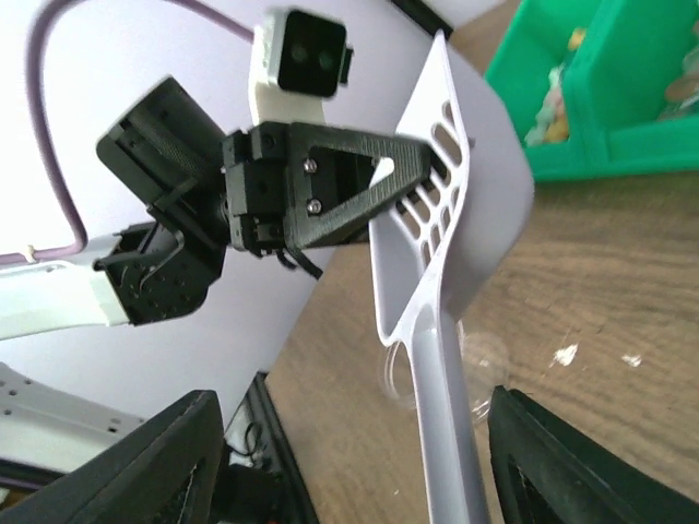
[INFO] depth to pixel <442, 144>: 18 cm
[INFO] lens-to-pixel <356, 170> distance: 24 cm
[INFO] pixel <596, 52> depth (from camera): 28 cm
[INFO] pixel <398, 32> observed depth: 78 cm
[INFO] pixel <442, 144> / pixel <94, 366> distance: 72 cm
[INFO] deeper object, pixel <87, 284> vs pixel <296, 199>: pixel <87, 284>
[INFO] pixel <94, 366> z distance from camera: 69 cm
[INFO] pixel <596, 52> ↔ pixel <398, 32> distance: 59 cm
